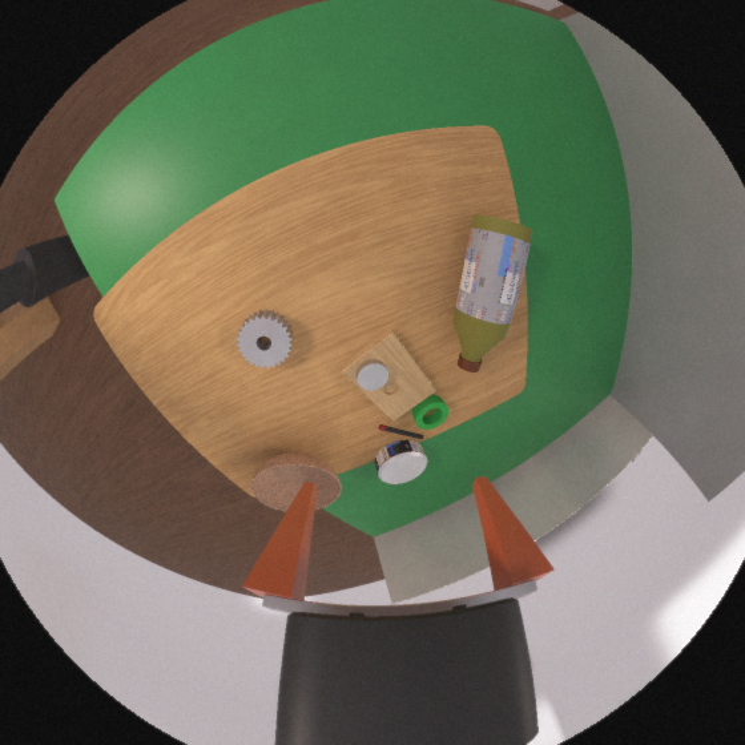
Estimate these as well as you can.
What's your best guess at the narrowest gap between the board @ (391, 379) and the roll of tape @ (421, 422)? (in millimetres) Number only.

6

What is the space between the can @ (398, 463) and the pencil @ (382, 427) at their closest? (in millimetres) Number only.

7

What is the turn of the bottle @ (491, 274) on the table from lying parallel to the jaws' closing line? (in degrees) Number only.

83

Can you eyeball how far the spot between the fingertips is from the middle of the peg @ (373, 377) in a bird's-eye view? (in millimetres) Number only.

59

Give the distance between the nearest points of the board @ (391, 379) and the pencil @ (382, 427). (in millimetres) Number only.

17

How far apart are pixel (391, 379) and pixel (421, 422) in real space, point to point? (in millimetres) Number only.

91

